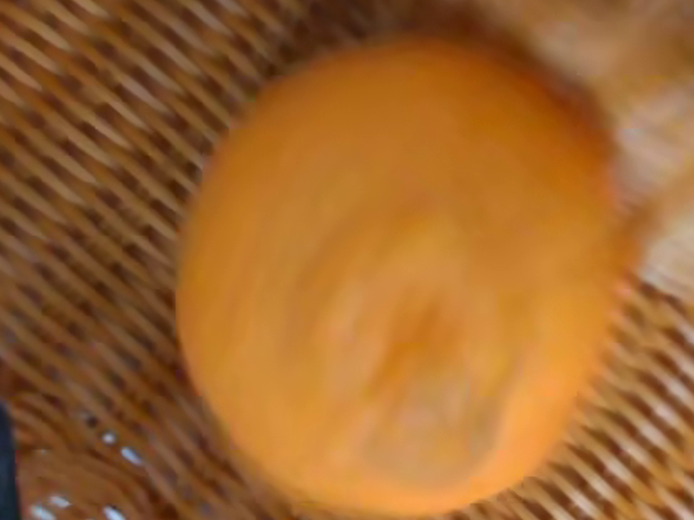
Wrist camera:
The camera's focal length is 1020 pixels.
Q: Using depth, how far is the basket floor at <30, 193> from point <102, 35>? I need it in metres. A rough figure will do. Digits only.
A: 0.04
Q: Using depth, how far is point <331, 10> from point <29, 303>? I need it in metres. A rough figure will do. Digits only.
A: 0.09
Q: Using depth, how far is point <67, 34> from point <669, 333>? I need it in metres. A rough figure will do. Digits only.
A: 0.15
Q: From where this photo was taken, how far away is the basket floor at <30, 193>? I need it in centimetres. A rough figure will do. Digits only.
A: 23
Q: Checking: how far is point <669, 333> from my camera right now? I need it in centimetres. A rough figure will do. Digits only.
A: 22
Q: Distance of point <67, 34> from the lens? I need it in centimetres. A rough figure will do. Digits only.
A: 22
